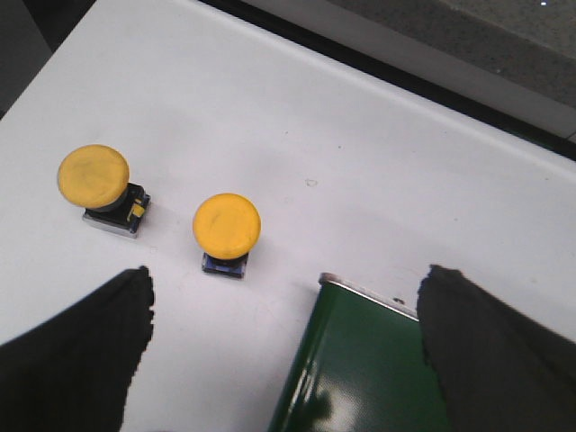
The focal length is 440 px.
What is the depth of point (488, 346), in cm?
8.9
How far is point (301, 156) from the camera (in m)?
0.348
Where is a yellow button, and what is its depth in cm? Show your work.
Position in the image: (227, 220)
Opposite edges: (203, 249), (250, 202)
Size in pixels = sqrt((250 - 203)^2 + (249 - 202)^2) = 66 px
Actual size ≈ 3.7 cm
Depth = focal length * actual size / size in pixels = 440 * 3.7 / 66 = 24.7 cm
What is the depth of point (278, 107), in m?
0.362
